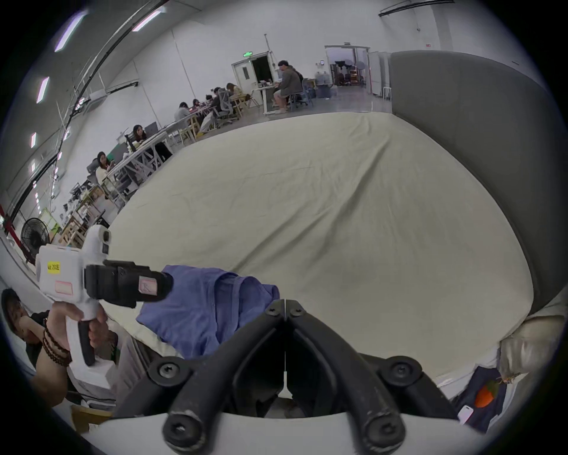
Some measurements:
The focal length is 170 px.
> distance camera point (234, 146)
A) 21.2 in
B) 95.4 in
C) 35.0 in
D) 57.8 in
C
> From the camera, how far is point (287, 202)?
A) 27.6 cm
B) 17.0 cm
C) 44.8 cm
C
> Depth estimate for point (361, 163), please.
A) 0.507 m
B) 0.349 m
A
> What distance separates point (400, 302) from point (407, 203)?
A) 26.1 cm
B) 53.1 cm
A
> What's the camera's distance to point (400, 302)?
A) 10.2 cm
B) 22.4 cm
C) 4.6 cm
B
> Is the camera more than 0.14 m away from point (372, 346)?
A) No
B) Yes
B
